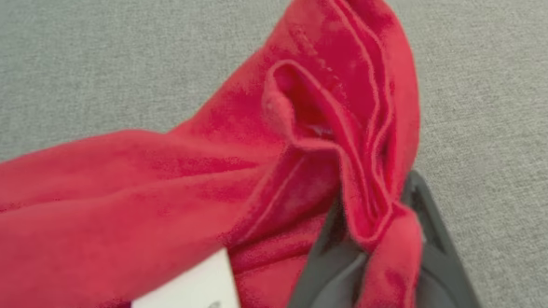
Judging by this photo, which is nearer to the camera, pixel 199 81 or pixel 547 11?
pixel 199 81

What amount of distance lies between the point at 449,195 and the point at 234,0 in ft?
0.593

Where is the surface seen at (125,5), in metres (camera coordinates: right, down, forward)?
(-0.087, -0.089, 0.293)

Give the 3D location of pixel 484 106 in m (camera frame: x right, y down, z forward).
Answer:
(0.100, -0.023, 0.207)

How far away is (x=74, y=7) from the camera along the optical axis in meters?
0.298

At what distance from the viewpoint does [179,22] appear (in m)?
0.273

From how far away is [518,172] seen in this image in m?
0.180

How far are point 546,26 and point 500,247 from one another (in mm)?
166

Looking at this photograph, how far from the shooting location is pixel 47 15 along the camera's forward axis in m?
0.292

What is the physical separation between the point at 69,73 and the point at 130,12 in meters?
0.058

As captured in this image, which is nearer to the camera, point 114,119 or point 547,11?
point 114,119

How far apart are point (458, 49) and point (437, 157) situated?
0.268 ft

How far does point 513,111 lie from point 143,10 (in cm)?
21.5

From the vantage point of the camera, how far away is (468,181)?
18.0 cm

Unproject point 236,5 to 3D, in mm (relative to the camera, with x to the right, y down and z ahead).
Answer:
(-22, -89, 283)

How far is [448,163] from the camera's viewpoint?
0.614 ft

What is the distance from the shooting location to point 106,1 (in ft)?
0.979

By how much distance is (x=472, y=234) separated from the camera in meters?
0.165

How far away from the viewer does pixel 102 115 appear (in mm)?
226

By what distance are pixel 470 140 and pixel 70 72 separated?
0.198 metres
